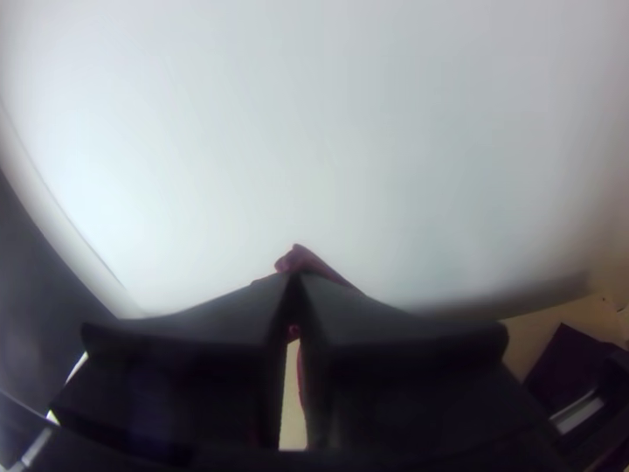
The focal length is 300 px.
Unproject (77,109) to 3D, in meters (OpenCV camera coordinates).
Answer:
(-0.607, -0.305, 0.538)

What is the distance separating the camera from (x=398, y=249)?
0.566 m

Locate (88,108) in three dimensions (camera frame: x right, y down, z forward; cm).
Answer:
(-54.9, -29.3, 52.7)

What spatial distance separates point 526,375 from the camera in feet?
1.210

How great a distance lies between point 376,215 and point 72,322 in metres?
1.746

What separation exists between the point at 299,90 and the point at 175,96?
0.240 metres

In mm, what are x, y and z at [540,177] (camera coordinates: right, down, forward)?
(384, -85, 394)

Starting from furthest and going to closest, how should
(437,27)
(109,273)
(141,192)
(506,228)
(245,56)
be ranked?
(109,273) → (141,192) → (506,228) → (245,56) → (437,27)

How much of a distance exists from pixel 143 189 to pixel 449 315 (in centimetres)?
80.5

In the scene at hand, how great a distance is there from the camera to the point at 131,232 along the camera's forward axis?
0.790 metres

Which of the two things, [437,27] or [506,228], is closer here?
[437,27]

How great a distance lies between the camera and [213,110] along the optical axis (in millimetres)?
464

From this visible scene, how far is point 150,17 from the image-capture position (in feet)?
1.182

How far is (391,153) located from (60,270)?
181.2 centimetres

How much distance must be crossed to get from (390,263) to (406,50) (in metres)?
0.400

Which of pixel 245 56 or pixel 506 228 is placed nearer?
pixel 245 56

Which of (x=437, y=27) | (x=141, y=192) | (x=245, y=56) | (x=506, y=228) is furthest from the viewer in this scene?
(x=141, y=192)

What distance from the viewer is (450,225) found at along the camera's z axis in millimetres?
503

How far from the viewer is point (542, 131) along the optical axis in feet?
1.134

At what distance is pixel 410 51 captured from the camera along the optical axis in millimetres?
332

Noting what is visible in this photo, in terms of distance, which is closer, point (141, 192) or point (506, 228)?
point (506, 228)

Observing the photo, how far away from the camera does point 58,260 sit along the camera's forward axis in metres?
1.264

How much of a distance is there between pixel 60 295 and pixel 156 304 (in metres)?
0.809
